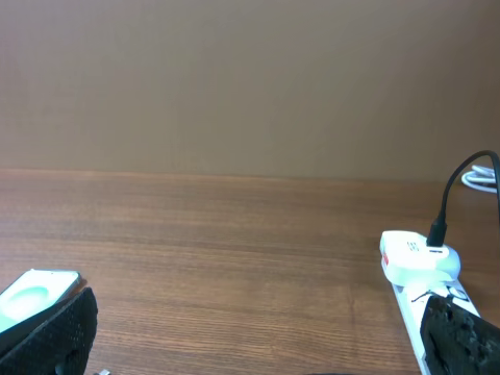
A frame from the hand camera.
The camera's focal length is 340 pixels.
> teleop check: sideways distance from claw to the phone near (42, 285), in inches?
9.2 left
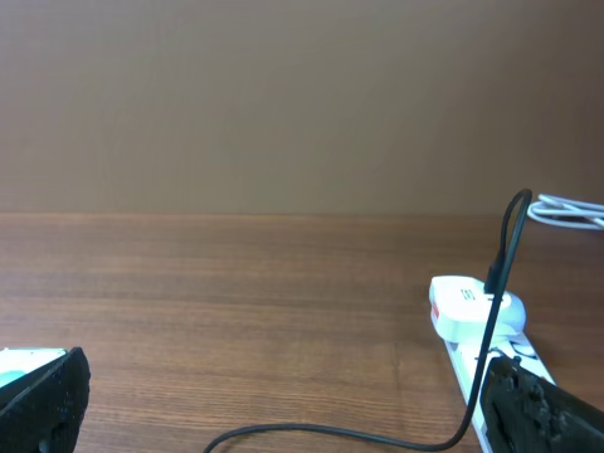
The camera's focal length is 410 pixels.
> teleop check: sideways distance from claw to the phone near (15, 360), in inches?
9.3 left
